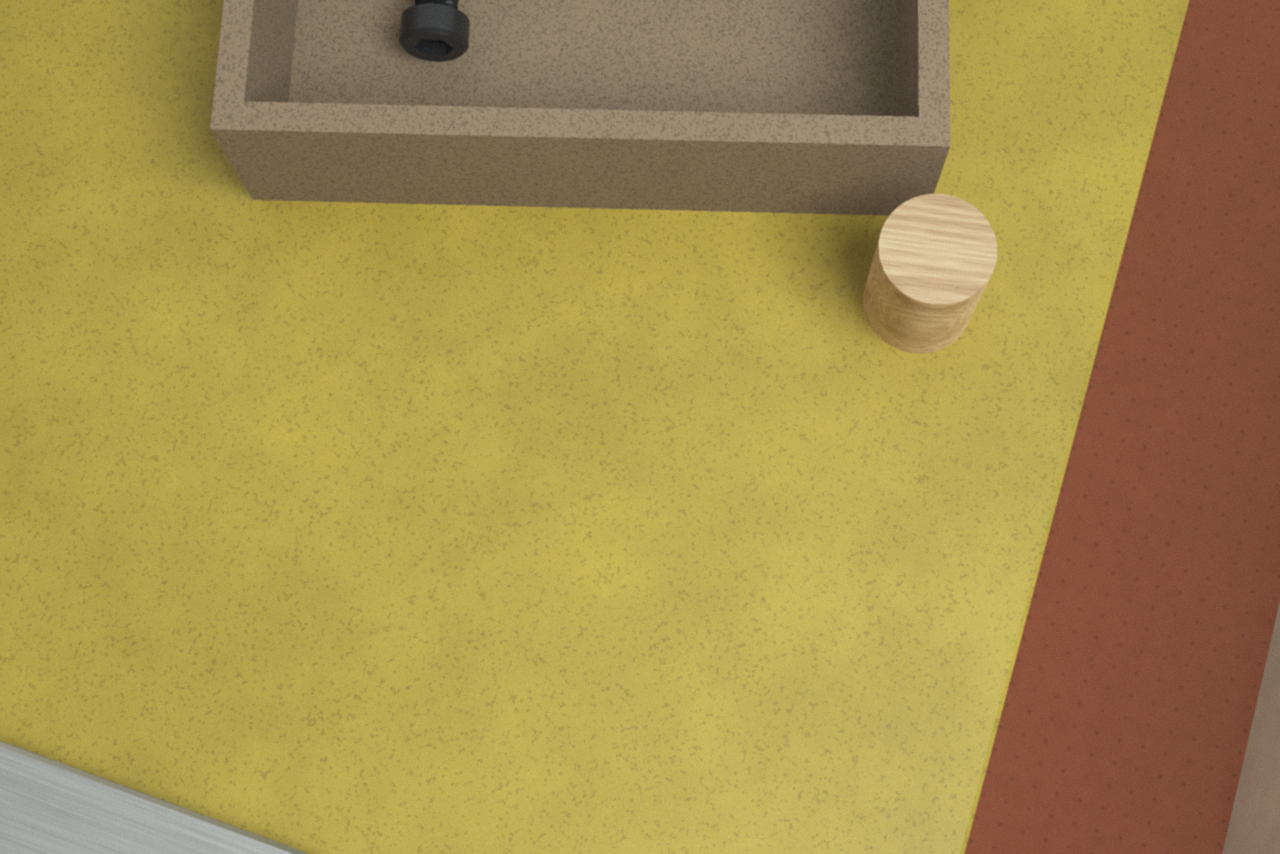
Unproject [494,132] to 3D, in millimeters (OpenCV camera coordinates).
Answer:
(-59, -119, 725)

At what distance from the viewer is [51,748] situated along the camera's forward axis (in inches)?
29.07

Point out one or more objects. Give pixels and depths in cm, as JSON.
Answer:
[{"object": "cylinder", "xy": [928, 272], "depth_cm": 71.6}]

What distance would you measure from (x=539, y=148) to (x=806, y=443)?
0.168 m

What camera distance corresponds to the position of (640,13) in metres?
0.817

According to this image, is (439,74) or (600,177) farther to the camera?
(439,74)

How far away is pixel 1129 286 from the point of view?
176.6 cm

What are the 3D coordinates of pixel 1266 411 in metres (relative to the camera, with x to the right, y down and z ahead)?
(0.606, -0.015, 1.729)

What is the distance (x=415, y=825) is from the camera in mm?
727

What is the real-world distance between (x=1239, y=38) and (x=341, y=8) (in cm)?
127.8

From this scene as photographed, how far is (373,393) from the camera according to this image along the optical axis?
0.775 m

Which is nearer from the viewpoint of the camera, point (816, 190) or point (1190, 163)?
point (816, 190)

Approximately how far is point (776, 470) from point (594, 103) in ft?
0.614

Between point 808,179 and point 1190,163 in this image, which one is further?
point 1190,163

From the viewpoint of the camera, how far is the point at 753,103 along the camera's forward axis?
0.804 metres

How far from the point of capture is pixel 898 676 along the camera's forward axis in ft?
2.421

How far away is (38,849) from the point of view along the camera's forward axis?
2.349ft

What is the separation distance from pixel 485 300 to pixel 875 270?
17.3cm
